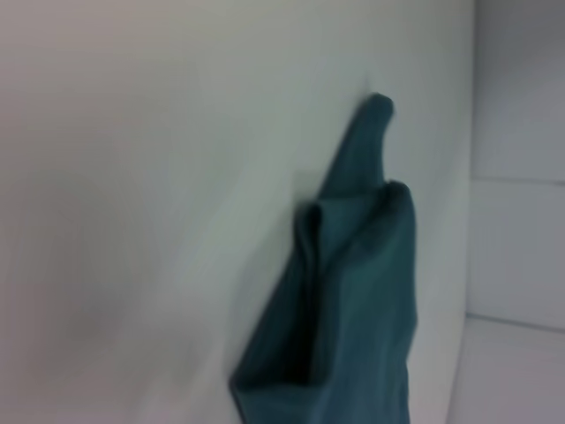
<question>Guess how far the surface at (204, 335) is from the lens. In cm, please.</question>
<answer>Maybe 19.4 centimeters.</answer>
<question>Estimate depth: the surface at (472, 158). In cm, please.</question>
<answer>Maybe 100.4 centimeters.</answer>
<question>In this photo, does the surface at (470, 372) lie less than 90 centimeters from the point the shot was taken from? (Y/N)</question>
<answer>N</answer>
<question>What depth would a depth sensor at the camera report for the surface at (492, 342)? In cm, please.</question>
<answer>Around 118.7 centimeters.</answer>
<question>what is distance between the surface at (548, 406) and the surface at (217, 181)
In cm, please.</question>
<answer>~108.7 centimeters</answer>
